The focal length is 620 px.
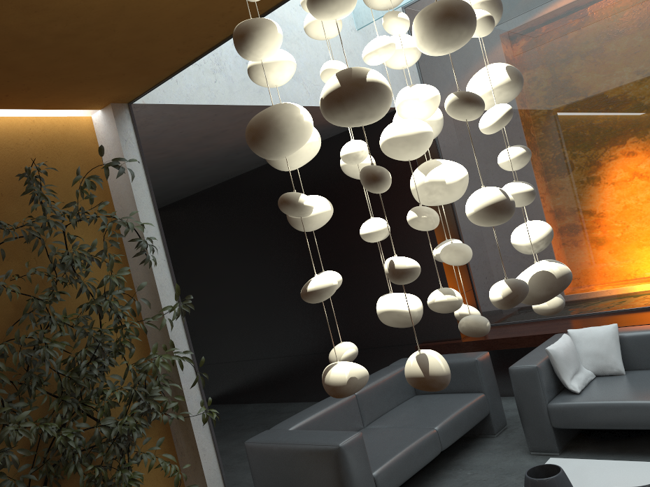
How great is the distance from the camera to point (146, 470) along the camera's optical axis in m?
3.81

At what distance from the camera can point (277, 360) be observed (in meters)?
8.04

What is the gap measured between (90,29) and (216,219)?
5.67 m

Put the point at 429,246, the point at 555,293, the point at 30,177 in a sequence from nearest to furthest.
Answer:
the point at 555,293 → the point at 30,177 → the point at 429,246

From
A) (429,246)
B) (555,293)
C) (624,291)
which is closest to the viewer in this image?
(555,293)

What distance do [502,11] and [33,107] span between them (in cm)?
295

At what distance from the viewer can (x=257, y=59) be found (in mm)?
1394

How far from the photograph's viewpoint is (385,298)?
4.93 feet

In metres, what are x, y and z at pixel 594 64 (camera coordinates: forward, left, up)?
(5.40, -2.36, 1.57)

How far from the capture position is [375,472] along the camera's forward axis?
3.87 metres

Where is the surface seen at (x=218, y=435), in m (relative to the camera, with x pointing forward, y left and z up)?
(7.27, 1.24, -2.25)

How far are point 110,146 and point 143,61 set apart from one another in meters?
0.81

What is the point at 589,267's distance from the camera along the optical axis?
5.70 meters

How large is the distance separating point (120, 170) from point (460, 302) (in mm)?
2668

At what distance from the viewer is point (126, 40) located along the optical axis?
2.97 metres

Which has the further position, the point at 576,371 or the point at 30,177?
the point at 576,371

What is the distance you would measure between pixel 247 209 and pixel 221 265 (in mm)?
992

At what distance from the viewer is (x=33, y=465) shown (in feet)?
11.0

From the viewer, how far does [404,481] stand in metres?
4.02

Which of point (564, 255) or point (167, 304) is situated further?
point (564, 255)

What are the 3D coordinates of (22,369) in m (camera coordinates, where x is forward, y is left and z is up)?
(3.41, 1.65, -0.69)

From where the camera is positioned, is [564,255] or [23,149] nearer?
[23,149]

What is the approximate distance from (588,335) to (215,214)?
521 centimetres
